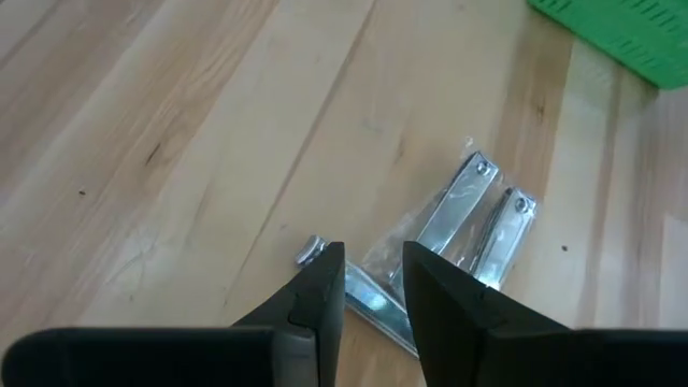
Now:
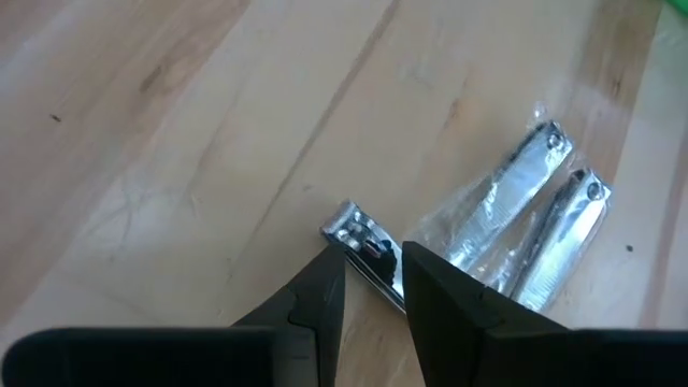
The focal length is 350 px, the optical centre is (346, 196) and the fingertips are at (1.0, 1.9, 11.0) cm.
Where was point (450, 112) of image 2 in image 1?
[398, 151]
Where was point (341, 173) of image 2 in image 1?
[309, 212]
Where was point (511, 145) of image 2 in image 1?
[449, 173]
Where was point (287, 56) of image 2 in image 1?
[259, 121]
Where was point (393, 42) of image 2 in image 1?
[346, 98]
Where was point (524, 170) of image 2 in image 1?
[459, 193]
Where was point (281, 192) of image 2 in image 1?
[262, 232]
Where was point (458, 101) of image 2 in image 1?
[403, 141]
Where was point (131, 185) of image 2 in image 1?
[142, 239]
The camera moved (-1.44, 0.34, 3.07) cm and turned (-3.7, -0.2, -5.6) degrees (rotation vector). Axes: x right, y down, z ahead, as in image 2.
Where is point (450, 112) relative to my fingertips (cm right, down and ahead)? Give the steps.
In image 1: (398, 151)
Lens distortion: small
With the camera's turn undone = (398, 151) rotated by (3.7, 0.2, 5.6) degrees = (405, 133)
Shift in x = 405 − 450 = -45 px
Pixels from centre = 405 − 346 = 59 px
Depth = (focal length × move right − pixels from centre × move ahead) ÷ shift = (350 × (-1.44) − 59 × 3.07) ÷ (-45) = (-504 − 181.13) ÷ (-45) = -685.13 ÷ (-45) = 15.2 cm
Right of the camera = (x − centre x) × depth ÷ focal length = (450 − 346) × 15.2 ÷ 350 = 4.5 cm
Down from the camera = (y − centre y) × depth ÷ focal length = (112 − 196) × 15.2 ÷ 350 = -3.6 cm
From the fingertips = (right, down, depth) − fingertips = (4.5, -3.6, 15.2) − (1.0, 1.9, 11.0) = (3.5, -5.5, 4.2) cm
Is that point where the fingertips would close? no
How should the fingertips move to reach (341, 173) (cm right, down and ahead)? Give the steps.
In image 1: (309, 212)
Lens distortion: small
With the camera's turn undone = (309, 212) rotated by (3.7, 0.2, 5.6) degrees = (310, 186)
Shift in x = 310 − 341 = -31 px
Pixels from centre = 310 − 346 = -36 px
Depth = (focal length × move right − pixels from centre × move ahead) ÷ shift = (350 × (-1.44) − (-36) × 3.07) ÷ (-31) = (-504 − (-110.52)) ÷ (-31) = -393.48 ÷ (-31) = 12.7 cm
Right of the camera = (x − centre x) × depth ÷ focal length = (341 − 346) × 12.7 ÷ 350 = -0.2 cm
Down from the camera = (y − centre y) × depth ÷ focal length = (173 − 196) × 12.7 ÷ 350 = -0.8 cm
From the fingertips = (right, down, depth) − fingertips = (-0.2, -0.8, 12.7) − (1.0, 1.9, 11.0) = (-1.2, -2.7, 1.7) cm
Is that point where the fingertips would close? no
